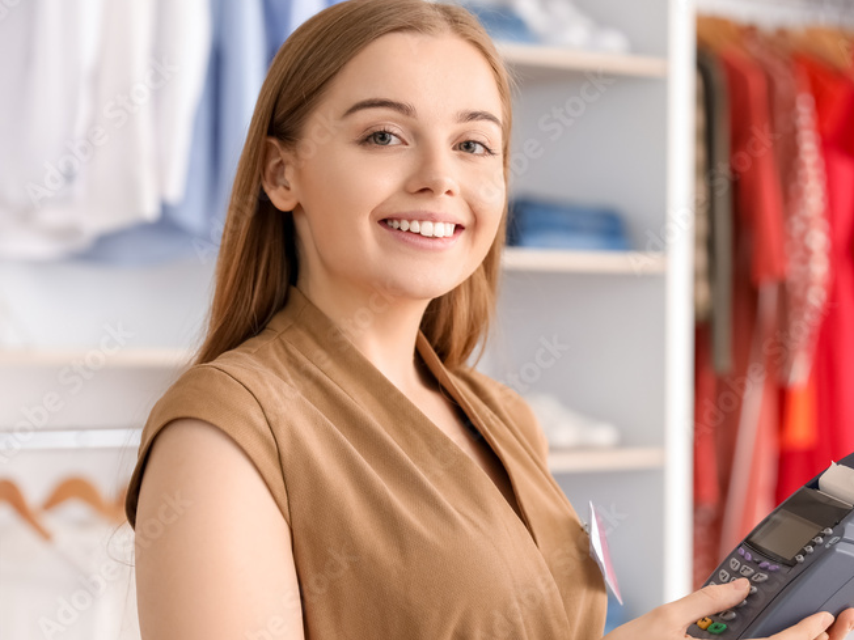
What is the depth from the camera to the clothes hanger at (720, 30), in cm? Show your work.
Opposite edges: (696, 27), (743, 27)
Actual span across the line of sight ≈ 10.2 cm
Span in pixels = 743 - 696 = 47 px
Focal length ≈ 1270 px
Depth = focal length * actual span / span in pixels = 1270 * 10.2 / 47 = 275.6 cm
